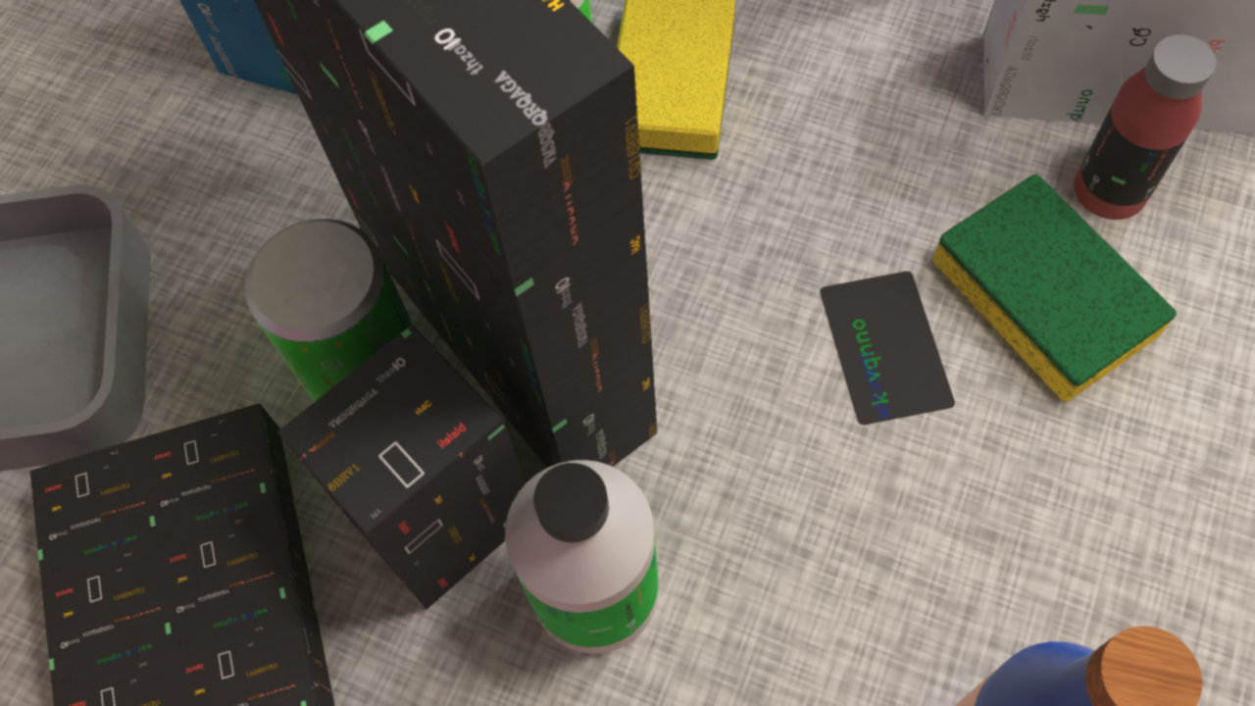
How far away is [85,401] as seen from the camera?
0.69 meters

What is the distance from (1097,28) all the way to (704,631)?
384 millimetres

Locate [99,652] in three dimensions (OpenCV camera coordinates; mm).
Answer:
(-254, 144, 593)

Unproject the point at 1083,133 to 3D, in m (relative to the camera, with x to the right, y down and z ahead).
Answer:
(0.273, -0.131, 0.735)

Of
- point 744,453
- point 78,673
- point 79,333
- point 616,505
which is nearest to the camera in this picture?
point 616,505

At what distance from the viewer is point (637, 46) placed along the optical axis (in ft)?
2.44

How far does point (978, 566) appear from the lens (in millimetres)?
627

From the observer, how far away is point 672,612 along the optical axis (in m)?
0.62

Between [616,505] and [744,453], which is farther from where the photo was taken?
[744,453]

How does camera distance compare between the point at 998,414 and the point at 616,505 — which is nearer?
the point at 616,505

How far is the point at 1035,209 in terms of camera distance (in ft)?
2.24

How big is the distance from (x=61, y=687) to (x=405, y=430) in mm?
223

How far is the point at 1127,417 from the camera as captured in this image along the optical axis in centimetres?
65.7

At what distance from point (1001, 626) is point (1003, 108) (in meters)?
0.31

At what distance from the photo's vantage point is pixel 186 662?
589 mm

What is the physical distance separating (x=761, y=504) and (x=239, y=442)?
273 millimetres

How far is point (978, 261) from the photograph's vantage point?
2.200 ft
